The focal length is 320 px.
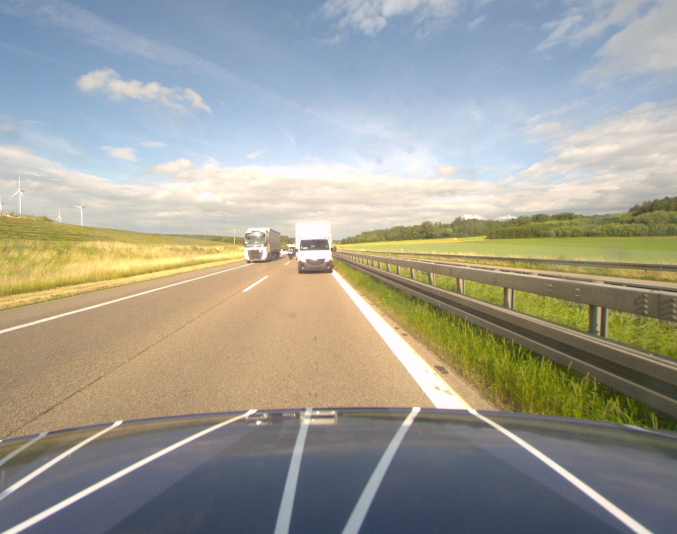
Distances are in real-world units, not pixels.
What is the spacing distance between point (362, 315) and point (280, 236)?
140 feet

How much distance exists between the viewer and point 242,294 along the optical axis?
1122 centimetres

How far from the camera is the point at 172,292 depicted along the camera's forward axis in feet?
40.7

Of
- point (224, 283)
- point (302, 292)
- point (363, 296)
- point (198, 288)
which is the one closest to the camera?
point (363, 296)

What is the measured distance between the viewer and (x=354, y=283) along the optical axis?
13.5m

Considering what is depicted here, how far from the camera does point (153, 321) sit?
7210mm

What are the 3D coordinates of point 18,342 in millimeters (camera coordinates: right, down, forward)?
(-6320, 1495, 5774)

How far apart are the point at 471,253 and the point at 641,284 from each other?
19746 millimetres

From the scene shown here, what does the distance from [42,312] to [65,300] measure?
2704mm

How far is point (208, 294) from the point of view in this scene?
37.2 feet

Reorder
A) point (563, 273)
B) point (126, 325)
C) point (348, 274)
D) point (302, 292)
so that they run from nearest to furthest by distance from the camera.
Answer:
1. point (126, 325)
2. point (302, 292)
3. point (348, 274)
4. point (563, 273)

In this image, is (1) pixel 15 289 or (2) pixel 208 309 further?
(1) pixel 15 289

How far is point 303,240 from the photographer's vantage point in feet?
63.1

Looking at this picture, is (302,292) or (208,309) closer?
(208,309)

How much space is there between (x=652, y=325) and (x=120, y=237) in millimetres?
86997

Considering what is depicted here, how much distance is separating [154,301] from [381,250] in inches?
2644

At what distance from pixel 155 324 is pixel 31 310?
5.95m

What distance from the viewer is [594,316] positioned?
2.87m

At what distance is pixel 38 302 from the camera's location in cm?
1032

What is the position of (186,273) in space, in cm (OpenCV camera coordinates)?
(-1113, 51, 2211)

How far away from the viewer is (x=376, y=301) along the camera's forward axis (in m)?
9.23

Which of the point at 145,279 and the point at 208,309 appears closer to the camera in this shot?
the point at 208,309

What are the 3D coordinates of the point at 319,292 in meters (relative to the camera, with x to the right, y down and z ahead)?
(-0.76, 0.91, 11.56)
